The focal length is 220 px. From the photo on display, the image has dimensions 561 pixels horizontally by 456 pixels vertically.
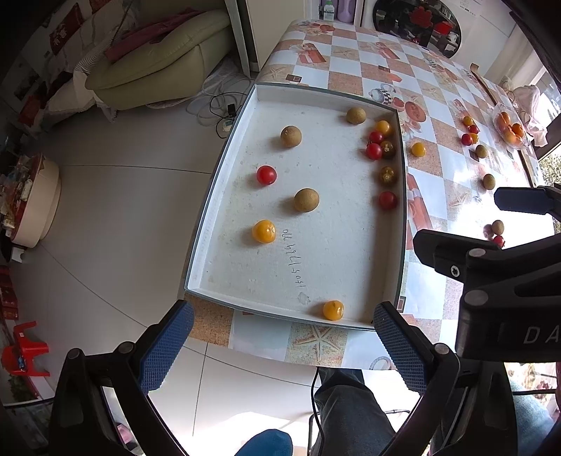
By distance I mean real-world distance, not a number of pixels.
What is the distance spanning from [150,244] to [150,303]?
0.870 ft

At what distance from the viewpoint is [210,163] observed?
36.01 inches

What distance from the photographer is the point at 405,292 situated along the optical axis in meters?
0.218

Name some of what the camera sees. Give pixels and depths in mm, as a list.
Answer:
- white tray (224, 168): 235 mm

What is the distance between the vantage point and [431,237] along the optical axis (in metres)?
0.085

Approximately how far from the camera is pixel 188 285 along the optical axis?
0.202 metres

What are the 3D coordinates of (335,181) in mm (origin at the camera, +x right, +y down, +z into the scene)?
(63, -69, 246)

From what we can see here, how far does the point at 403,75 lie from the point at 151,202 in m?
1.079

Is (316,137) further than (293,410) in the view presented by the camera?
No

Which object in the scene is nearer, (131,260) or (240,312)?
(240,312)

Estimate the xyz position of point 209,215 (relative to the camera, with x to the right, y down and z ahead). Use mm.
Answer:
(-79, -26, 223)

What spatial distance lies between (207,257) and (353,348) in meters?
0.192

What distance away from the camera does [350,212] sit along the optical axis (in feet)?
0.777

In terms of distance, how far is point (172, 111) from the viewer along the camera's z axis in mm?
1033

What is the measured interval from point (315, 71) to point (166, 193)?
85.8cm

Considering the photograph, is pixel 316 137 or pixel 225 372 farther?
pixel 225 372

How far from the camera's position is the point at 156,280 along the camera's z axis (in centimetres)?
82.1

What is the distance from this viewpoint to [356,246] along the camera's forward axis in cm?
22.8
